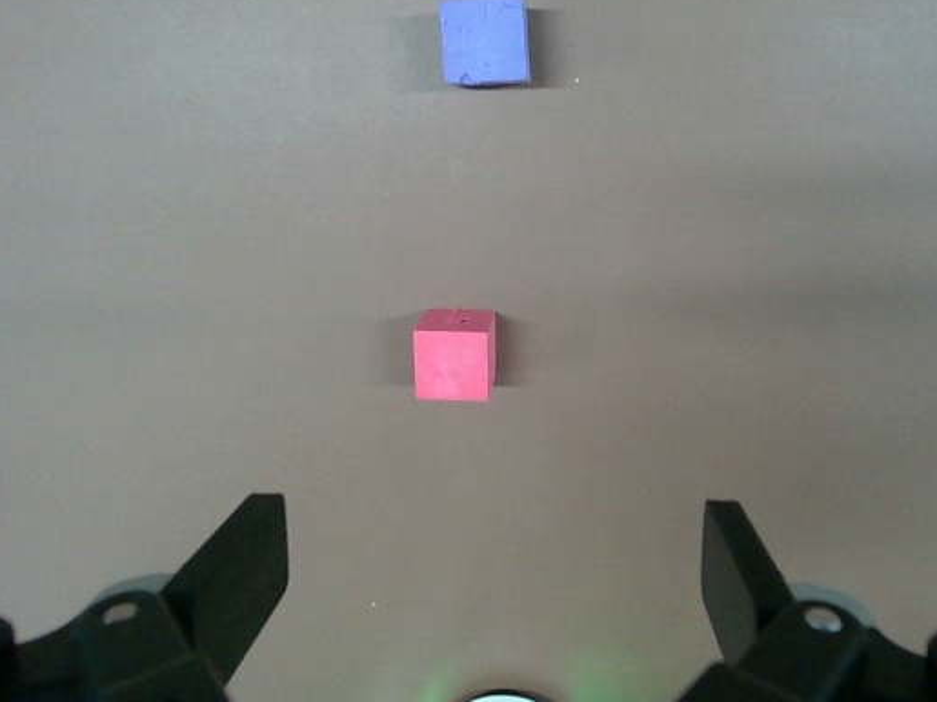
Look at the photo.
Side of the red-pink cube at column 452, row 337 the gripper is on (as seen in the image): right
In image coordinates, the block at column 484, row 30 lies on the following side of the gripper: left.
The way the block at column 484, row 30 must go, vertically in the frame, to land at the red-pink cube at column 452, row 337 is down.
